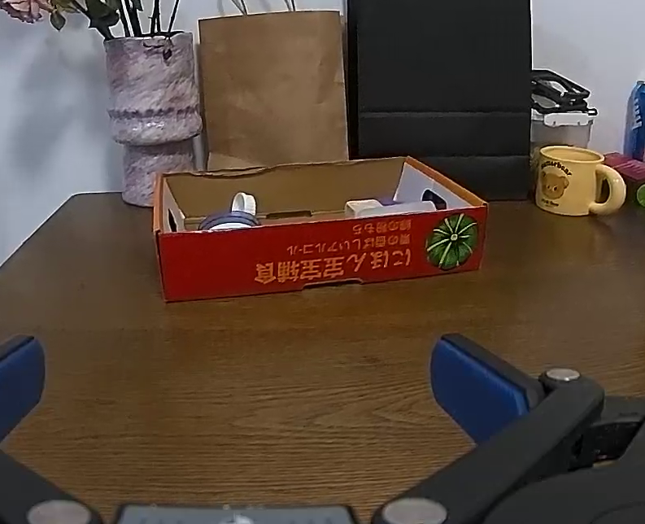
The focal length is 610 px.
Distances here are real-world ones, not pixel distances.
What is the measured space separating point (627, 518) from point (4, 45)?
100.4 centimetres

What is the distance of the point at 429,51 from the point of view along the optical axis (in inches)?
30.63

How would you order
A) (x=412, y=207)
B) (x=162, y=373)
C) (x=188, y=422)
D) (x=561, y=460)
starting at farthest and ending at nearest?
1. (x=412, y=207)
2. (x=162, y=373)
3. (x=188, y=422)
4. (x=561, y=460)

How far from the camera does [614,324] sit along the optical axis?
0.51m

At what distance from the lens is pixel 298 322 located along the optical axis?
20.70 inches

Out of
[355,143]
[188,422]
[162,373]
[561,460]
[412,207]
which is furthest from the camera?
[355,143]

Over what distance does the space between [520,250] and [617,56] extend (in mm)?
485

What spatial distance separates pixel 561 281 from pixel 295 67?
0.47 m

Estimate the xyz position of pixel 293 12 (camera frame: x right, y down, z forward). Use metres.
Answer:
(-0.036, -0.347, 0.797)

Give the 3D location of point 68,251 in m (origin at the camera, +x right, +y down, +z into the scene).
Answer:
(-0.297, -0.008, 0.670)

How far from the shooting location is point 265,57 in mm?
814

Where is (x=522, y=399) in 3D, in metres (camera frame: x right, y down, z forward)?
(0.038, 0.026, 0.108)

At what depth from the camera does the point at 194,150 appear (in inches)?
35.97

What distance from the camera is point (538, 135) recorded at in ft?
2.75

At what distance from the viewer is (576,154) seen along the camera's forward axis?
0.82m

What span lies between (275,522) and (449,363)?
0.08 metres

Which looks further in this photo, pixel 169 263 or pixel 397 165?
pixel 397 165

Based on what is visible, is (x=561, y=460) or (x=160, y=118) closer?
(x=561, y=460)

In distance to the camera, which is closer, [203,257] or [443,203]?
[203,257]

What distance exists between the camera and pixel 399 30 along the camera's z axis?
76.7 centimetres

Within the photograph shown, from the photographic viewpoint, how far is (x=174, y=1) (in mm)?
821

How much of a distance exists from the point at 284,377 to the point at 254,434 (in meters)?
0.07

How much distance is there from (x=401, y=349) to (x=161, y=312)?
217mm
